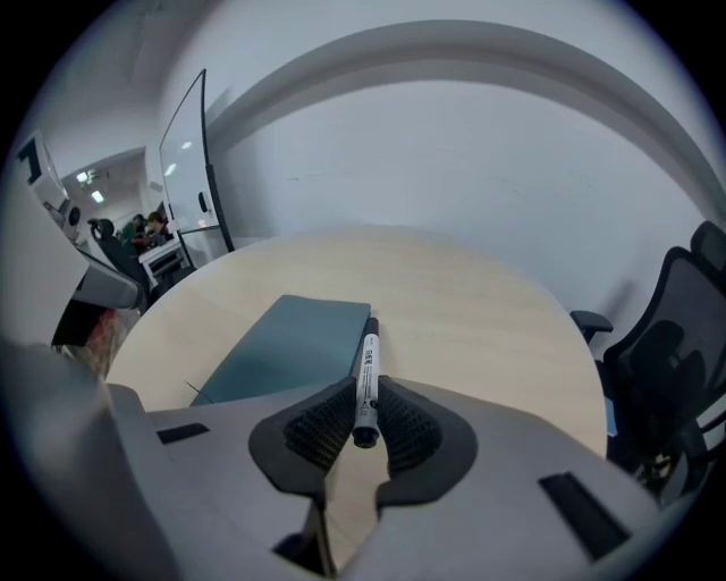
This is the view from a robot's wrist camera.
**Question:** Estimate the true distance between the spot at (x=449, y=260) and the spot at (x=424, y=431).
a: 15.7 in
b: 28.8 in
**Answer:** a: 15.7 in

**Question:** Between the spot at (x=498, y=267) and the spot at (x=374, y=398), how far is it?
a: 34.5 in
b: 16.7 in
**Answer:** b: 16.7 in

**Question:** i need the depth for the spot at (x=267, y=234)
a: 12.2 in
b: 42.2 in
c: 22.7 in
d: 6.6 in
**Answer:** b: 42.2 in

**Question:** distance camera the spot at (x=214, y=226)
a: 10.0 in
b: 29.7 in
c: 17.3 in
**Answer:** b: 29.7 in

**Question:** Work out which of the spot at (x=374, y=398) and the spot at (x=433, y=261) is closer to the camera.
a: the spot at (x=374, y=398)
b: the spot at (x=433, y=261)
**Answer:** a: the spot at (x=374, y=398)

